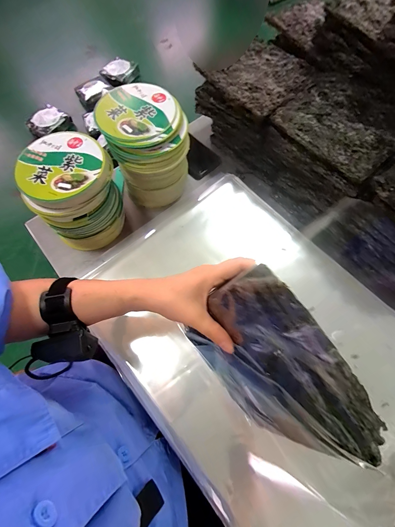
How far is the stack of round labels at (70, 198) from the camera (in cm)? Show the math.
Opposite edges: (72, 131), (73, 248)
True span ≈ 21.4 cm
Apparent span = √((73 − 72)² + (248 − 131)²) = 117 px
Focal length ≈ 250 px
Distance = focal length × true span / apparent span = 250 × 21.4 / 117 = 45.7 cm
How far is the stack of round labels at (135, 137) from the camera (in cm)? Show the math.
Opposite edges: (124, 84), (178, 199)
True span ≈ 24.6 cm
Apparent span = √((178 − 124)² + (199 − 84)²) = 127 px
Distance = focal length × true span / apparent span = 250 × 24.6 / 127 = 48.4 cm
